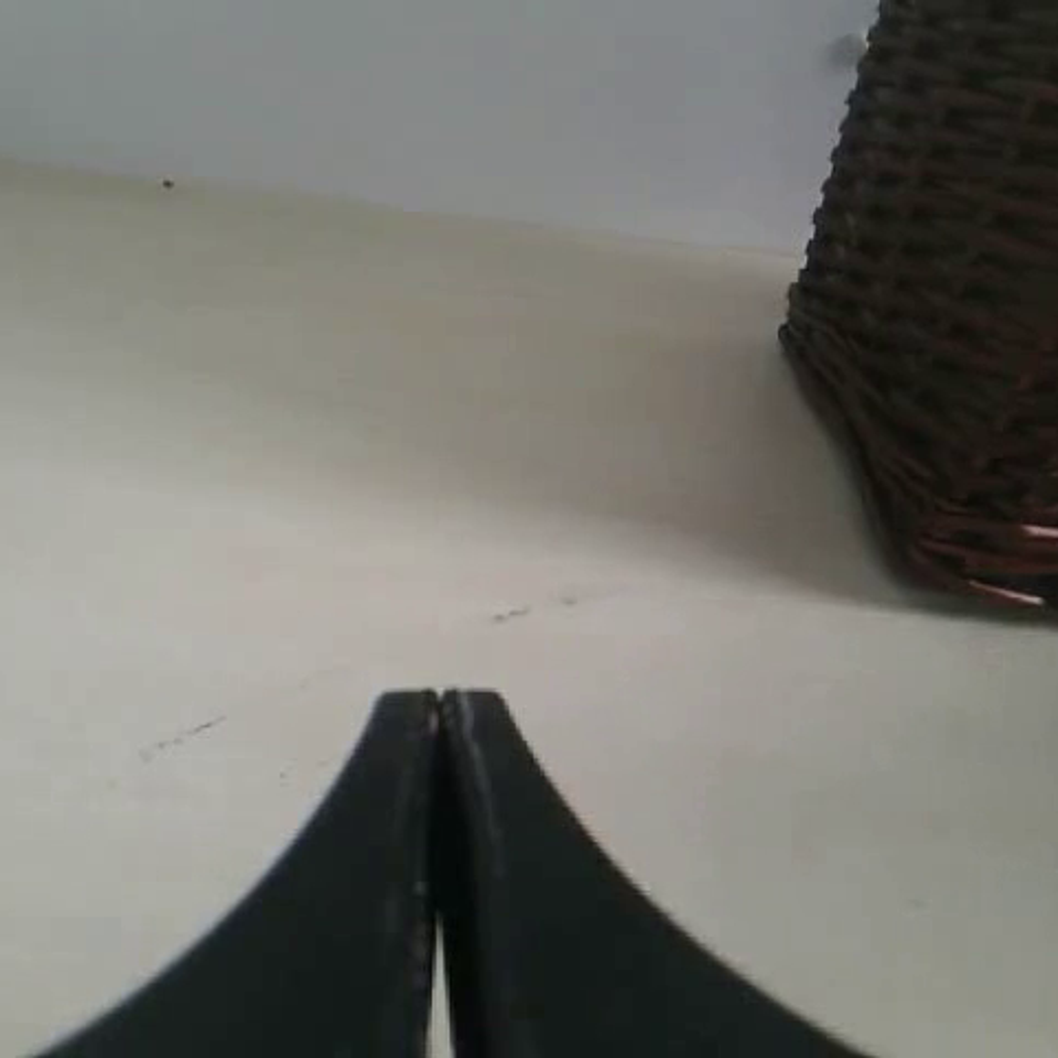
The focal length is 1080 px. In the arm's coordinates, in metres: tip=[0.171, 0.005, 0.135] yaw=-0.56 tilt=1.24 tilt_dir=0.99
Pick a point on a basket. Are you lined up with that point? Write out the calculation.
Basket: at (1012, 331)
Where the gripper would land, going straight down: below the picture
Error right in the picture ≈ 0.200 m
Error up in the picture ≈ 0.246 m
Picture right, in the arm's axes = (cos(yaw), sin(yaw)) = (cos(-0.56), sin(-0.56)) = (0.847, -0.531)
Picture up, in the arm's axes = (-sin(yaw), cos(yaw)) = (0.531, 0.847)
Move = error right × picture right + error up × picture up = 0.200 × (0.847, -0.531) + 0.246 × (0.531, 0.847) = (0.300, 0.102) m
New position = tip + move = (0.171, 0.005) + (0.300, 0.102) = (0.471, 0.107) m
Distance to move = √(0.300² + 0.102²) = 0.317 m
Lined up (within 0.02 m)? 0.317 ≥ 0.02, so no
